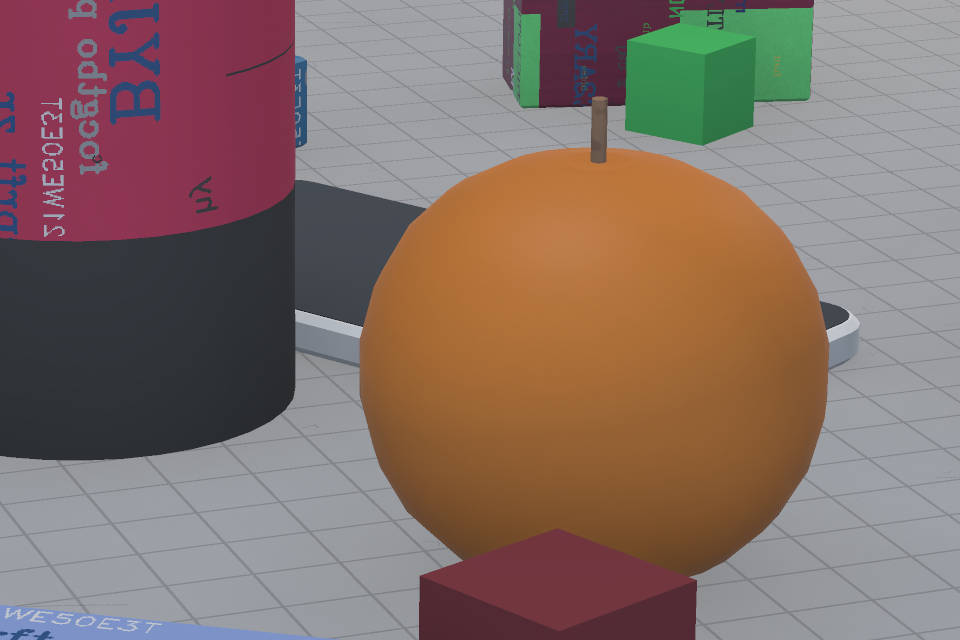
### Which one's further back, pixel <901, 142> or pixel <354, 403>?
pixel <901, 142>

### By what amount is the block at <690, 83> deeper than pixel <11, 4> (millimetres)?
222 mm

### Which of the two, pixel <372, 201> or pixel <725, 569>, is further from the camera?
pixel <372, 201>

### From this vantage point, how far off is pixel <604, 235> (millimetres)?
605 mm

